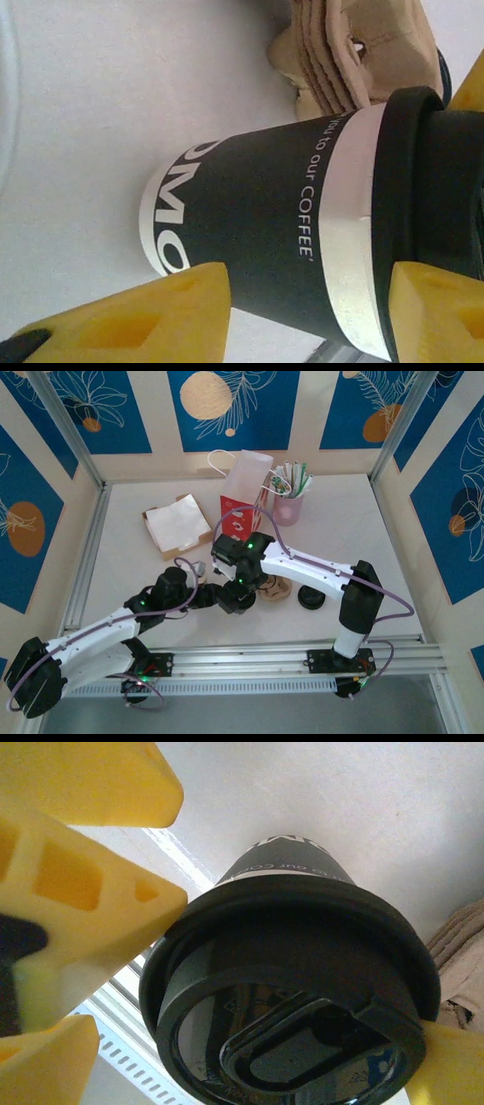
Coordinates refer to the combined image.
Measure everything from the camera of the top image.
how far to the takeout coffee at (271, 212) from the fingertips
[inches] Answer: approx. 1.3 inches
